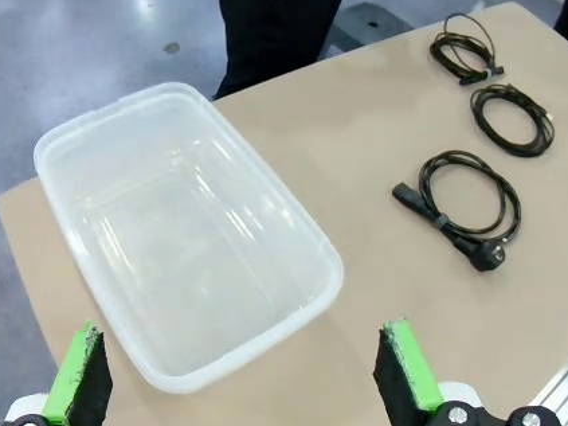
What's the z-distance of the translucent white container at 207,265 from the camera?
56.2 cm.
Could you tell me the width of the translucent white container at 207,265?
21.4 cm.
